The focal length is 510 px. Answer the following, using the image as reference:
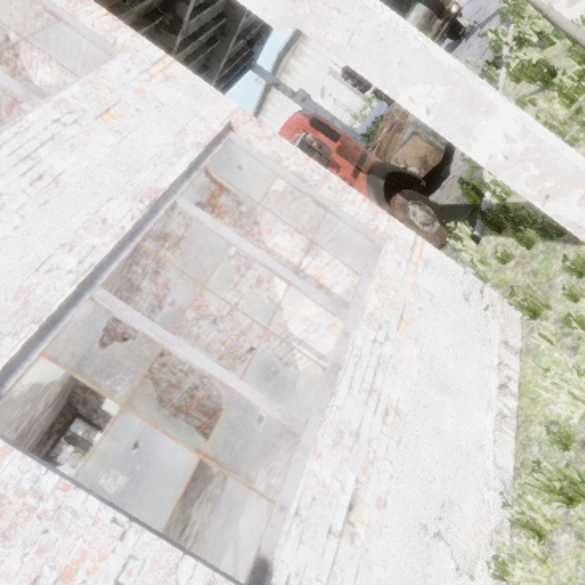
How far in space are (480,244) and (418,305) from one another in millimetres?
3541

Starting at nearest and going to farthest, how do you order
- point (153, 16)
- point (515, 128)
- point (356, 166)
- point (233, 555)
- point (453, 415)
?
point (453, 415)
point (515, 128)
point (233, 555)
point (356, 166)
point (153, 16)

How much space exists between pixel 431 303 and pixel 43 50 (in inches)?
207

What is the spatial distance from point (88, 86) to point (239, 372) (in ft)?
18.2

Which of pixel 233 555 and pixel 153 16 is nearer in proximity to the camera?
pixel 233 555

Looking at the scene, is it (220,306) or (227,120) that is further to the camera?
(220,306)

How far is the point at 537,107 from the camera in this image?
9.80 metres

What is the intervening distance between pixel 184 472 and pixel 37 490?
9519mm

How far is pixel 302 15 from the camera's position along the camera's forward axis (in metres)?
5.20

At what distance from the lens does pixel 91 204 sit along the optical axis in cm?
408

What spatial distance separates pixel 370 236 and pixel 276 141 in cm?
151

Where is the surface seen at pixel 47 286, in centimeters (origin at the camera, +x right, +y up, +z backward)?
(-177, 5, -357)

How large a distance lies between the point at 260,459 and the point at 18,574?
508 centimetres

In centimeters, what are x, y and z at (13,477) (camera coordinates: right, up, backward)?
(-154, -101, -276)

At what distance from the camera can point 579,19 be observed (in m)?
10.3

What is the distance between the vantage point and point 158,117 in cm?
495

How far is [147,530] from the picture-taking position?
326 cm

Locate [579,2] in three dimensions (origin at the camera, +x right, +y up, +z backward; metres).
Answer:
(5.61, 5.72, -10.14)

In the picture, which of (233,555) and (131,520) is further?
(233,555)

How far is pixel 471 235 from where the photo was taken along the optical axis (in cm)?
858

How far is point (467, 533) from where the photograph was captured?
4336 millimetres

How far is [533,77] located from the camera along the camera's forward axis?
390 inches

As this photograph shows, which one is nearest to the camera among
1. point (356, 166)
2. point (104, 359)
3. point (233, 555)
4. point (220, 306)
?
point (233, 555)
